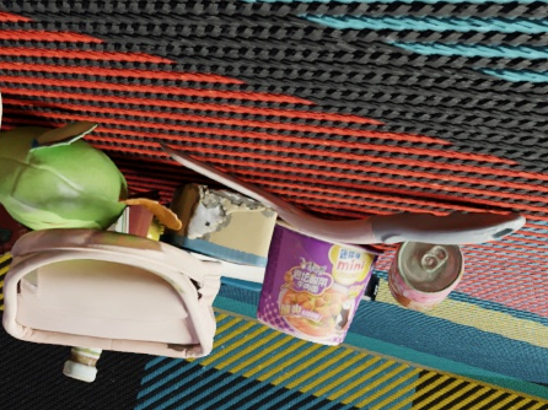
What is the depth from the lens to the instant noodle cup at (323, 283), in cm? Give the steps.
Edges: (267, 257), (369, 287)
Real size across the line of sight: about 9.9 cm
Size in pixels = sqrt((369 - 267)^2 + (287 - 257)^2) = 106 px
Focal length: about 1130 px
Distance = focal length * real size / size in pixels = 1130 * 9.9 / 106 = 105.5 cm
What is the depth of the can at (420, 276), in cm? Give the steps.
Edges: (387, 272), (463, 272)
Real size across the line of sight: about 6.6 cm
Size in pixels = 463 - 387 = 76 px
Distance = focal length * real size / size in pixels = 1130 * 6.6 / 76 = 98.1 cm
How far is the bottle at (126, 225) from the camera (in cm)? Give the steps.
Edges: (145, 209), (68, 377)
Real size across the line of sight: about 19.7 cm
Size in pixels = sqrt((145 - 68)^2 + (377 - 209)^2) = 185 px
Distance = focal length * real size / size in pixels = 1130 * 19.7 / 185 = 120.3 cm
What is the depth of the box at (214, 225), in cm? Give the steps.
Edges: (170, 206), (273, 230)
Real size across the line of sight: about 9.8 cm
Size in pixels = sqrt((273 - 170)^2 + (230 - 206)^2) = 106 px
Distance = focal length * real size / size in pixels = 1130 * 9.8 / 106 = 104.5 cm
